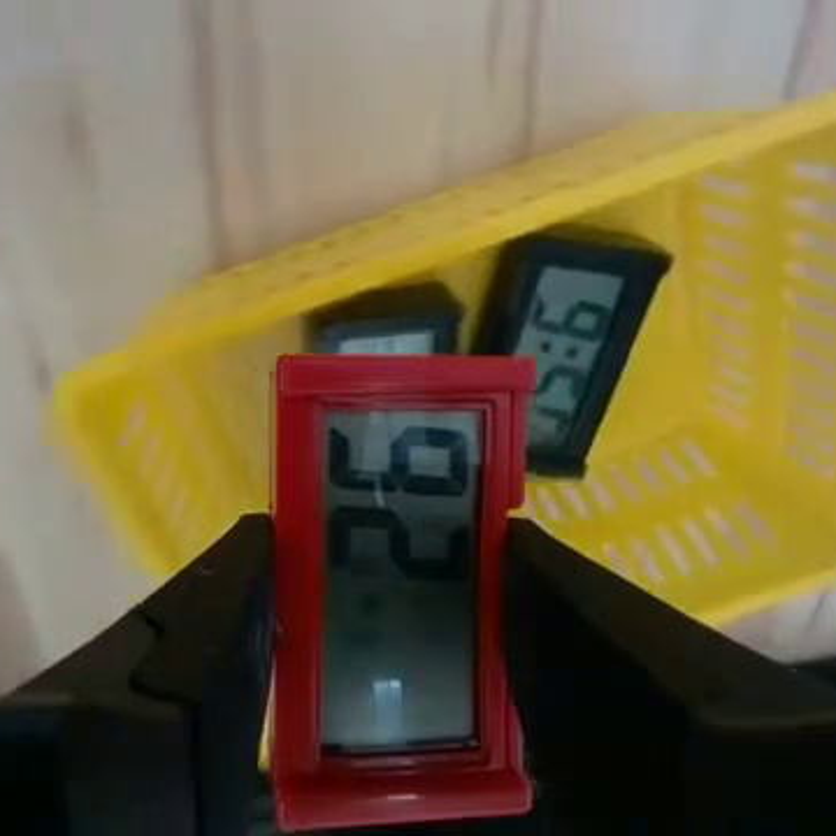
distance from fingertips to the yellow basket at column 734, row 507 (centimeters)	13.0
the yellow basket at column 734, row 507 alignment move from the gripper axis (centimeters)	right: 9.8 / down: 3.3
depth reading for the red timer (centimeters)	10.0
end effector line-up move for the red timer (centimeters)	right: 0.1 / up: 1.2
